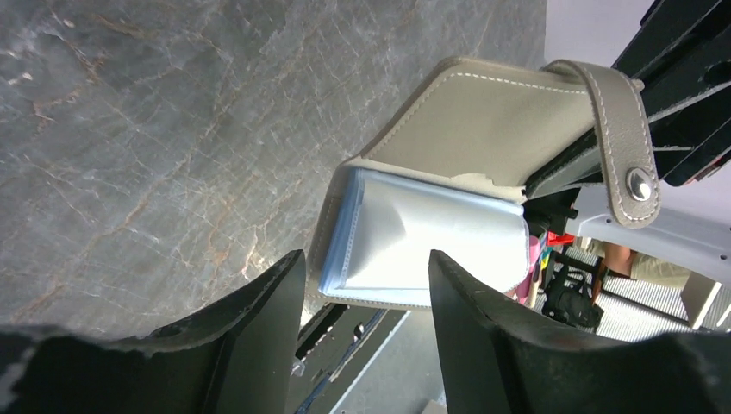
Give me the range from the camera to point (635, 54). I'd estimate 15.7 centimeters.
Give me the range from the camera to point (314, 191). I'd estimate 33.4 centimeters.
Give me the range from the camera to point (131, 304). I'd estimate 24.0 centimeters.
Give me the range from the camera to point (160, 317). I'd estimate 25.8 centimeters.
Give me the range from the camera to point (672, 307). I'd estimate 344.0 centimeters.
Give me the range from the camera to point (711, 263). I'd estimate 39.9 centimeters.
